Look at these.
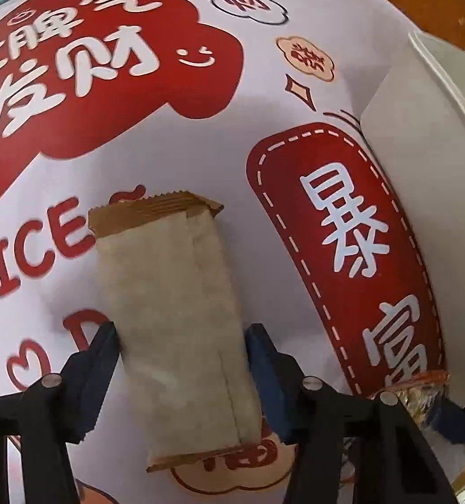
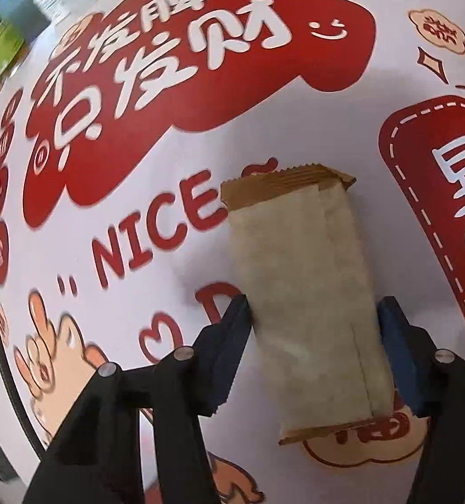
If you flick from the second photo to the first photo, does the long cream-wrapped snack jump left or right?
Left.
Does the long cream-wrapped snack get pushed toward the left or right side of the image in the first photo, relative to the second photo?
Left.
